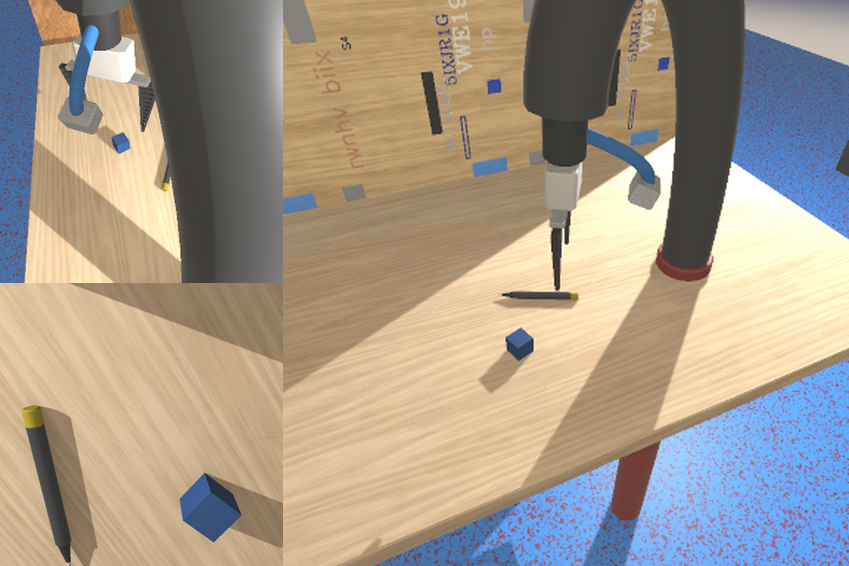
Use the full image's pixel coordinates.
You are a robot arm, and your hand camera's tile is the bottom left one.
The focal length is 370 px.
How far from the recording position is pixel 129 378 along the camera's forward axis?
0.226 m

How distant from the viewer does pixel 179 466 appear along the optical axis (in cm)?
24.5

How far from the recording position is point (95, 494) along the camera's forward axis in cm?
25.3

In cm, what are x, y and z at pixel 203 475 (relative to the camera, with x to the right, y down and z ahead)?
(4.1, 3.3, 24.5)

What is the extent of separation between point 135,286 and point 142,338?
0.029 m

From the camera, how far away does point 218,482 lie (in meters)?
0.248

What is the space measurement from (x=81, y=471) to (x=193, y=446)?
0.076 meters

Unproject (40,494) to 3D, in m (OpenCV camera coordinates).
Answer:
(-0.069, 0.048, 0.254)

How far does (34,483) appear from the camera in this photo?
251 millimetres

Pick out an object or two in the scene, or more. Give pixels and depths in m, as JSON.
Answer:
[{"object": "marker", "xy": [47, 478], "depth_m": 0.237}, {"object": "block", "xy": [209, 508], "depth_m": 0.226}]

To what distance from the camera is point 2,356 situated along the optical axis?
22.3 cm

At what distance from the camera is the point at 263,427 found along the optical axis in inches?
9.25

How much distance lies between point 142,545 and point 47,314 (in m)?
0.168

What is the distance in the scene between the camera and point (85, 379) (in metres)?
0.227

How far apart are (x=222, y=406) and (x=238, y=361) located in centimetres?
2.9
